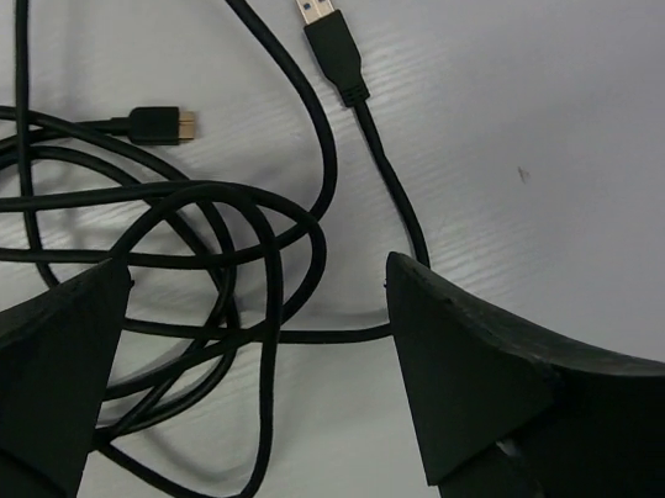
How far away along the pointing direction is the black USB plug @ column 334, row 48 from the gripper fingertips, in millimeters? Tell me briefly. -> Around 86 millimeters forward.
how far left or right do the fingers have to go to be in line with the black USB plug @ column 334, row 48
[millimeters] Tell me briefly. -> It comes to 30 millimeters right.
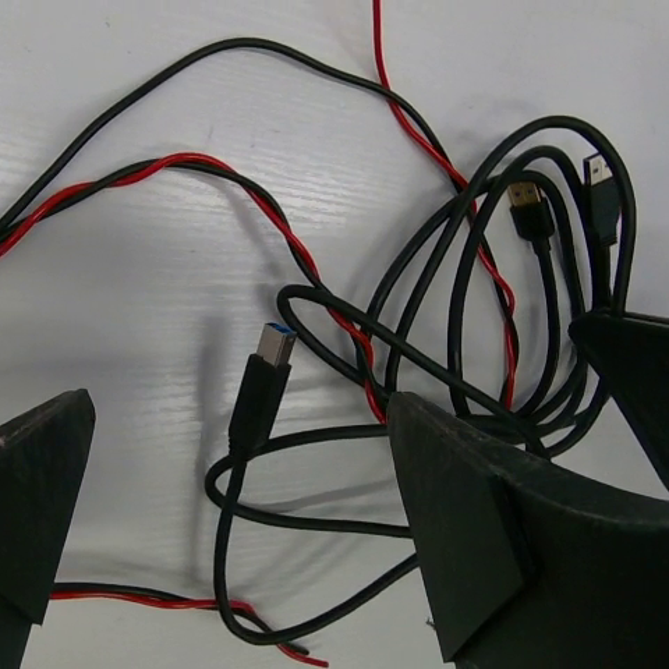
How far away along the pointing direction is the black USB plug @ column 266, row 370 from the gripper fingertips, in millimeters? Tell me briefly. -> Around 32 millimeters forward.
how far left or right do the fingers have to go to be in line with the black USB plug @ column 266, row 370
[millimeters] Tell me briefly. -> It comes to 8 millimeters right.
